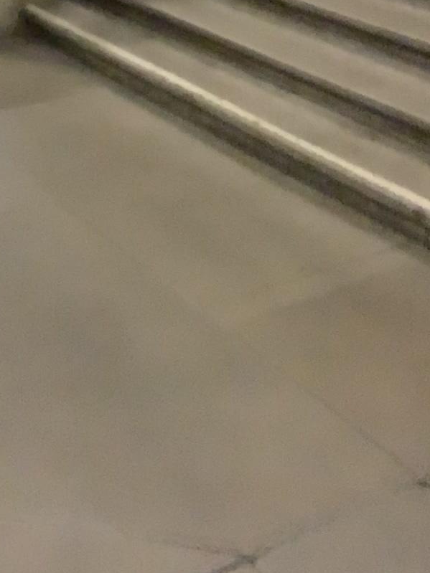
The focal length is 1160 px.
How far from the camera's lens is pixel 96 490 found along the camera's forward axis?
2.63 metres

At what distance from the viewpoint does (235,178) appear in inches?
164

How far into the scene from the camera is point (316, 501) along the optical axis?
2614mm

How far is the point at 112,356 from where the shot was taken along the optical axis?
3117mm

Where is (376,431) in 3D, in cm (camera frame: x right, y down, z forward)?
(38, 34, 284)

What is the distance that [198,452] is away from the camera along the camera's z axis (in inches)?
109

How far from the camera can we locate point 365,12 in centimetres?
458

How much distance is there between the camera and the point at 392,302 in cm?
340

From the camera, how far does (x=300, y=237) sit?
12.3 feet

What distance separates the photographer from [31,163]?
427cm
